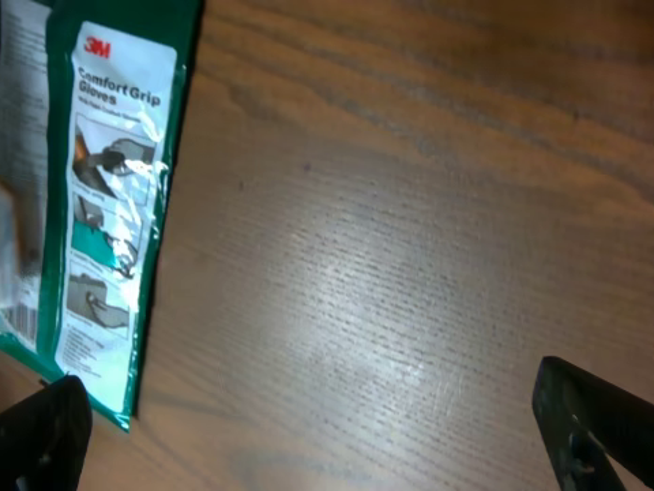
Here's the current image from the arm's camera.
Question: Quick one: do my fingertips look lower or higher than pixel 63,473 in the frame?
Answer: higher

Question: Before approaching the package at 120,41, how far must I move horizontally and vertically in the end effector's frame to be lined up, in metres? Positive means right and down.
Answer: [-0.092, -0.072]

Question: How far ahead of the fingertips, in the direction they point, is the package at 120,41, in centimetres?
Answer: 17.3

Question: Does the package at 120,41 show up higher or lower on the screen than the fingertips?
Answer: higher

